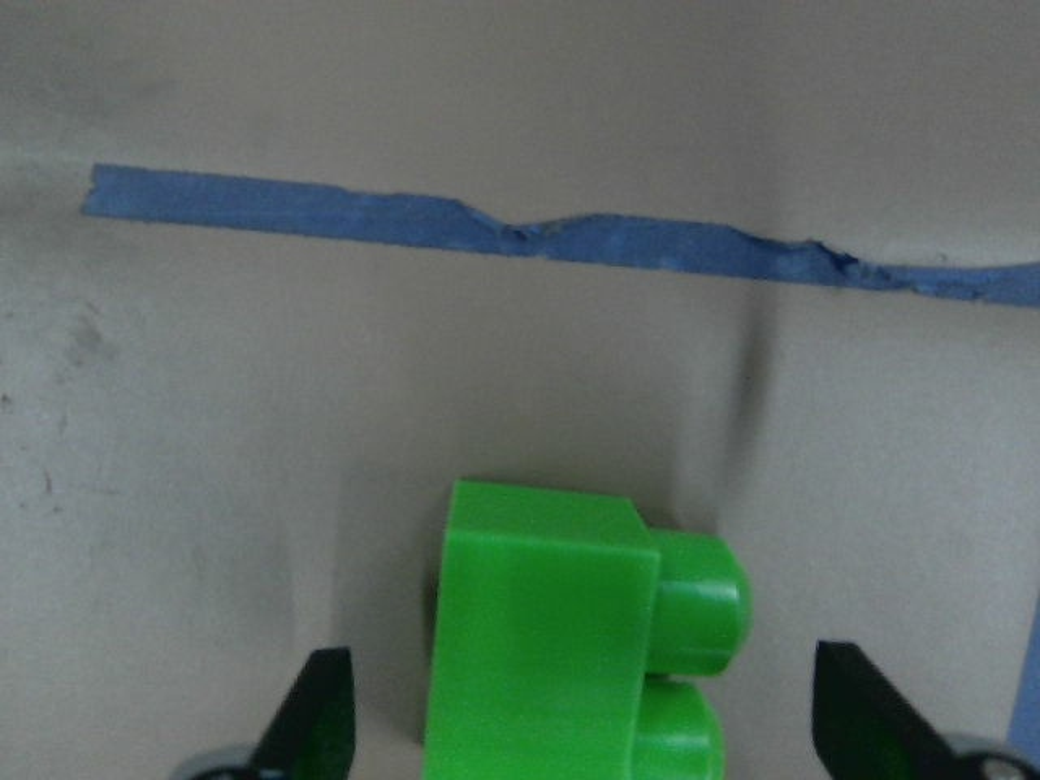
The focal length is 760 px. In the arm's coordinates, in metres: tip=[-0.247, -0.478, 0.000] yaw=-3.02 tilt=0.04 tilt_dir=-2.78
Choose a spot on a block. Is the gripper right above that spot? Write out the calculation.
Block: pixel (553, 636)
Where the gripper would land: (579, 662)
Error right in the picture ≈ -0.007 m
Error up in the picture ≈ 0.019 m
Picture right, in the arm's axes = (cos(yaw), sin(yaw)) = (cos(-3.02), sin(-3.02)) = (-0.993, -0.121)
Picture up, in the arm's axes = (-sin(yaw), cos(yaw)) = (0.121, -0.993)
Move = error right * picture right + error up * picture up = -0.007 * (-0.993, -0.121) + 0.019 * (0.121, -0.993) = (0.009, -0.018) m
New position = tip + move = (-0.247, -0.478) + (0.009, -0.018) = (-0.238, -0.496) m
Length of the move = sqrt(0.009^2 + (-0.018)^2) = 0.02012 m
Lined up (within 0.02 m)? 0.02012 >= 0.02, so no
